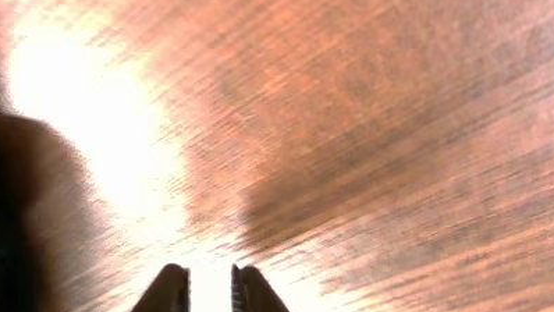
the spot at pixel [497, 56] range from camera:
8cm.
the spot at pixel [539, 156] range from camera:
9cm.
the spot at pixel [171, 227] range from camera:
10cm.
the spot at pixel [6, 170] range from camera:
10cm.
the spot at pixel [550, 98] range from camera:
9cm.
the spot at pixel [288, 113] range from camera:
9cm.
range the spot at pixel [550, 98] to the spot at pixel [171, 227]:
8cm.
